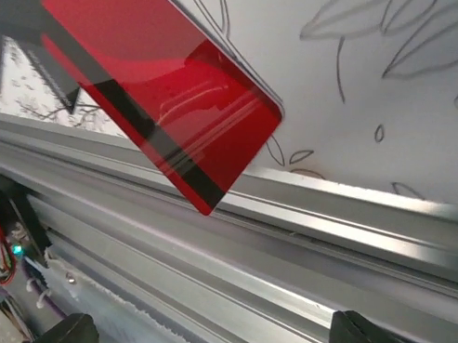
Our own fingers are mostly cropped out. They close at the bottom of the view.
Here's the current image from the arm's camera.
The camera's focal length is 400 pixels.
The along-axis distance from the fingertips to the red card at pixel <175, 92> works out to 0.04 m.
Relative to where the jaws point in the wrist view, the red card at pixel <175, 92> is 0.05 m up.
Relative to my fingers, the red card at pixel <175, 92> is on my left.
